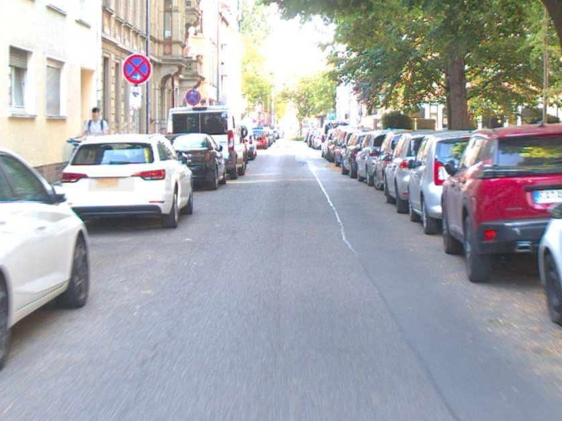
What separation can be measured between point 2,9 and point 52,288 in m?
15.4

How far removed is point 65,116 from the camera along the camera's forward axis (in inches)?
1167

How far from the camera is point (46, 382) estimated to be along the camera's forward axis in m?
6.93

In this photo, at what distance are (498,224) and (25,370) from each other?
531cm

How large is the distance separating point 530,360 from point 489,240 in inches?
139

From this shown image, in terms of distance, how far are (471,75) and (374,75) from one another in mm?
5004

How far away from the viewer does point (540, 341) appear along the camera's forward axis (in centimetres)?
823

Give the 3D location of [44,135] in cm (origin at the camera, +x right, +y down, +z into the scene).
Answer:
(-579, -178, 2681)

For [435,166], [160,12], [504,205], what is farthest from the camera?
[160,12]

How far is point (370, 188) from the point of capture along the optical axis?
2852 centimetres

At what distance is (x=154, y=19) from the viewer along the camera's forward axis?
163 feet

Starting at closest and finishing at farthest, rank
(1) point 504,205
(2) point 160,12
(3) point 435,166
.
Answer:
(1) point 504,205 → (3) point 435,166 → (2) point 160,12

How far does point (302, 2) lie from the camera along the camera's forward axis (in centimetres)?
2924

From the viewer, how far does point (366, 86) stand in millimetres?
60491

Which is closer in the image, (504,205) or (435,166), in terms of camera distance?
(504,205)

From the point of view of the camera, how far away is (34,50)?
1017 inches

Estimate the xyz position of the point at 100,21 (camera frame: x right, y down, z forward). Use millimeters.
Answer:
(-5683, -5692, 34201)

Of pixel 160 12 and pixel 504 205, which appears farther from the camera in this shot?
pixel 160 12

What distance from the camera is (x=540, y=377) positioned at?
7.06 metres

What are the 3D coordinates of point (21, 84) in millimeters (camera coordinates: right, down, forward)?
(-6095, -2837, 25697)

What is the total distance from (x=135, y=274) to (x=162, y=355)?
14.5ft

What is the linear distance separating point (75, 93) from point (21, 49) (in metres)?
5.94
